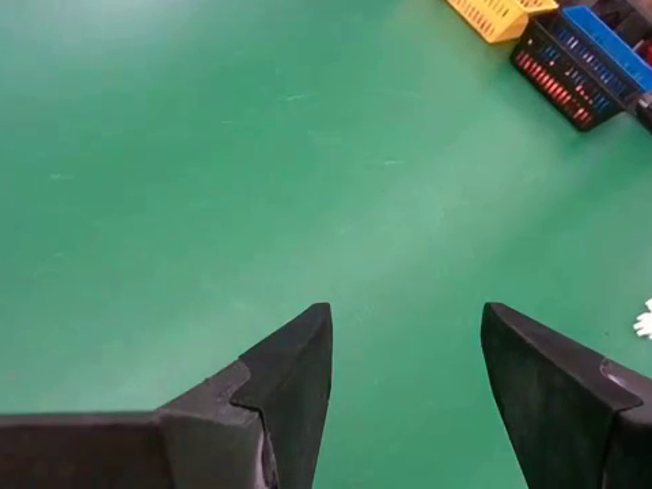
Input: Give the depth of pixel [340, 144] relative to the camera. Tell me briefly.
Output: 31.0 cm, roughly.
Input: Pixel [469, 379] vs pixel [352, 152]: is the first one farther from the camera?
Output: No.
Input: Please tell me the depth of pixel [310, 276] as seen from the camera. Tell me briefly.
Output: 23.7 cm, roughly.
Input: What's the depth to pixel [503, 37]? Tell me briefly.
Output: 53.2 cm.
